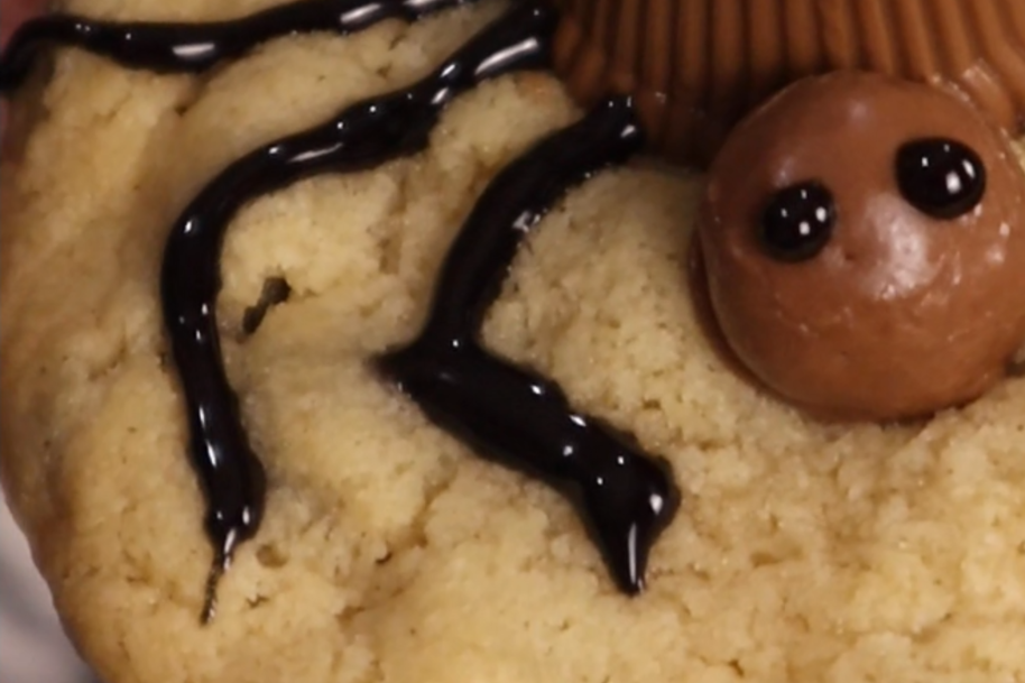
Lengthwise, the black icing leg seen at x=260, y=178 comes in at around 3.7 cm.
